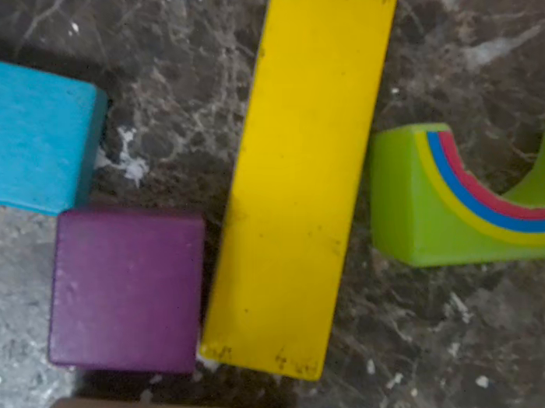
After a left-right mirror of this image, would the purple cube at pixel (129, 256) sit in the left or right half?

right

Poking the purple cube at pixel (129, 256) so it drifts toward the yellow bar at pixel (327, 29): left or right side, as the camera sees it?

left

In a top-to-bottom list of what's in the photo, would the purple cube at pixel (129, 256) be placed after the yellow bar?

yes

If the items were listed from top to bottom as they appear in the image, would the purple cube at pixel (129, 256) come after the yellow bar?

yes

